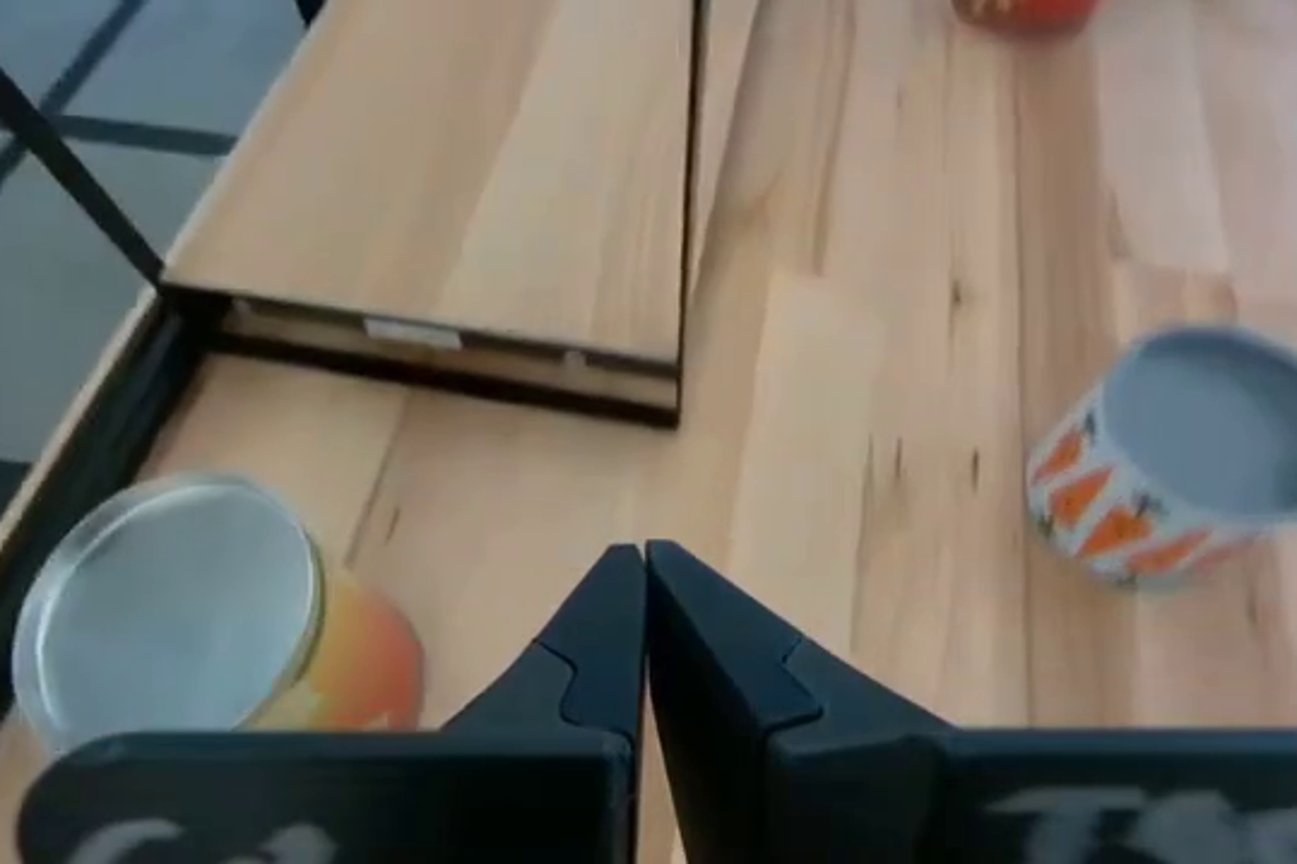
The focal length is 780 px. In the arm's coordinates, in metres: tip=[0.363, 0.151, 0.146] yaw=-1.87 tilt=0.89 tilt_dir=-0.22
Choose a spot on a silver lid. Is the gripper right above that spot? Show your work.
Silver lid: at (167, 626)
Spot straight below the gripper: (652, 758)
Offset right in the image: about -0.109 m
Offset up in the image: about 0.015 m
Image right, in the arm's axes = (cos(yaw), sin(yaw)) = (cos(-1.87), sin(-1.87)) = (-0.295, -0.956)
Image up, in the arm's axes = (-sin(yaw), cos(yaw)) = (0.956, -0.295)
Move = offset right * image right + offset up * image up = -0.109 * (-0.295, -0.956) + 0.015 * (0.956, -0.295) = (0.046, 0.100) m
Target = tip + move = (0.363, 0.151) + (0.046, 0.100) = (0.409, 0.251) m
Length of the move = sqrt(0.046^2 + 0.100^2) = 0.110 m
Lined up (within 0.02 m)? 0.110 >= 0.02, so no
